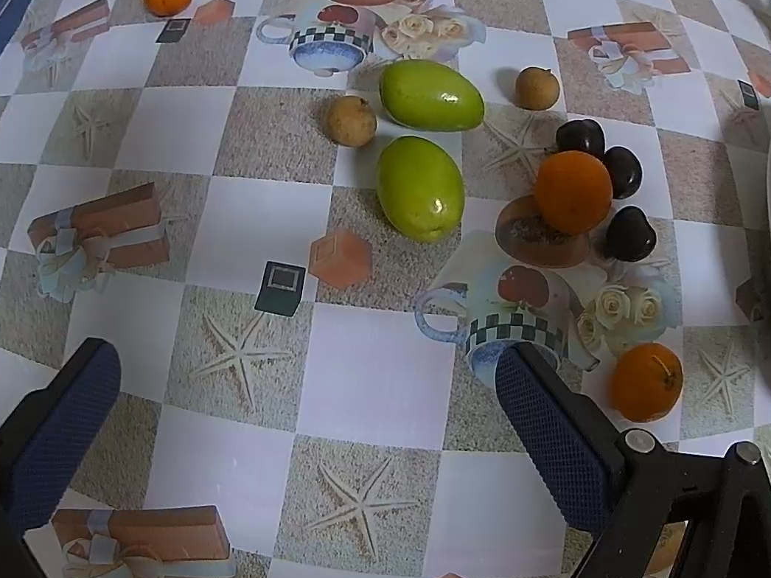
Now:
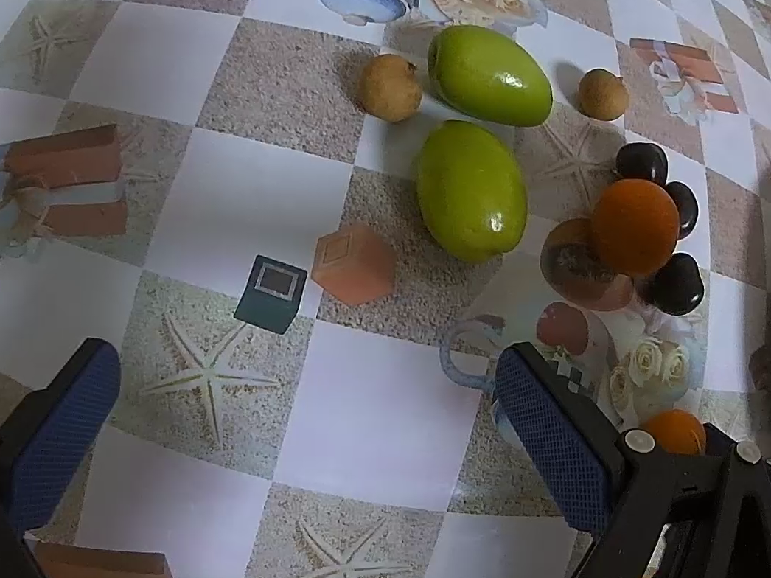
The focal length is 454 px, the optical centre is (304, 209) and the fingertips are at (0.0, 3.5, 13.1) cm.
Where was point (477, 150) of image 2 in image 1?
[411, 157]
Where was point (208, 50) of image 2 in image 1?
[214, 116]
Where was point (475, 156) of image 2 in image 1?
[409, 162]
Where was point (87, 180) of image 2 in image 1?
[136, 226]
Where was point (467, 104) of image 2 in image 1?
[413, 121]
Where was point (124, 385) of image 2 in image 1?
[177, 373]
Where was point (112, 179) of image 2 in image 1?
[155, 223]
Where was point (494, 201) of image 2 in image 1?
[427, 191]
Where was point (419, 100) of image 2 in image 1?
[374, 126]
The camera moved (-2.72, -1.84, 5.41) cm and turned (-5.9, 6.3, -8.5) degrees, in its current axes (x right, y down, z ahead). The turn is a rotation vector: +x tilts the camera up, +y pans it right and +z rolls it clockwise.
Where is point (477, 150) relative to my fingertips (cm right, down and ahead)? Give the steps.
Same point in image 1: (411, 157)
Lens distortion: small
Corrected for the turn = (411, 157) rotated by (5.9, -6.3, 8.5) degrees = (371, 123)
Disparity in x = 371 - 477 = -106 px
Pixels from centre = 371 - 304 = 67 px
Depth = (focal length × move right - pixels from centre × move ahead) / disparity = (454 × (-2.72) - 67 × 5.41) / (-106) = (-1234.88 - 362.47) / (-106) = -1597.35 / (-106) = 15.1 cm
Right of the camera ≈ 6.1 cm
Down from the camera ≈ -2.0 cm
From the fingertips = (right, down, depth) - fingertips = (6.1, -2.0, 15.1) - (0.0, 3.5, 13.1) = (6.1, -5.5, 2.0) cm
Between the fingers? no
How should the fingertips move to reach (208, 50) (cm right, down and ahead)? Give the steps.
Same point in image 1: (214, 116)
Lens distortion: too large to triangulate
Depth ≈ 19.4 cm
Right of the camera ≈ -4.3 cm
Down from the camera ≈ -7.2 cm
From the fingertips = (right, down, depth) - fingertips = (-4.3, -7.2, 19.4) - (0.0, 3.5, 13.1) = (-4.3, -10.7, 6.3) cm
Between the fingers? no
